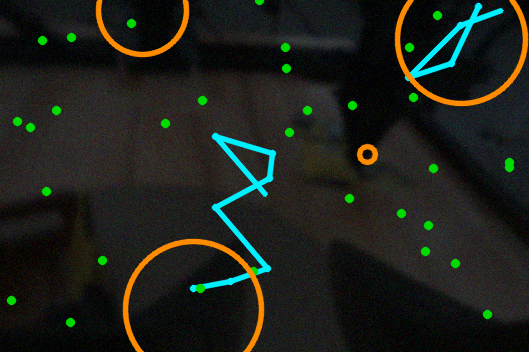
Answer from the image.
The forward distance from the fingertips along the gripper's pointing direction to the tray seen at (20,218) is 11.6 centimeters.
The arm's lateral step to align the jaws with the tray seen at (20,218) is 17.1 centimeters to the left.
